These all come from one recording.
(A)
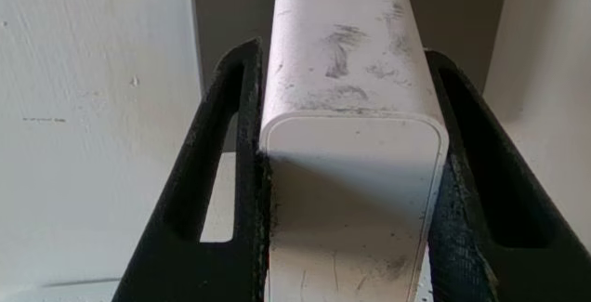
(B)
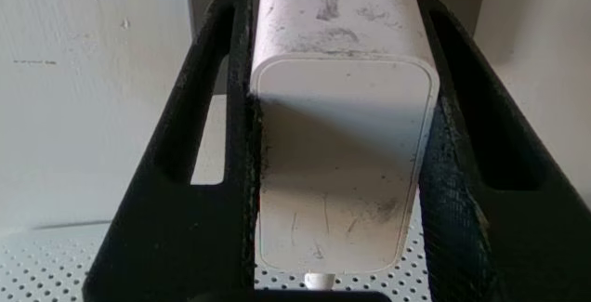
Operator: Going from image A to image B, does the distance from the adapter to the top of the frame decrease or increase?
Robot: decrease
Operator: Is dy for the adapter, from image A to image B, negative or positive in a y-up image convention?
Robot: positive
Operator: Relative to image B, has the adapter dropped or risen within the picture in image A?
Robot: dropped
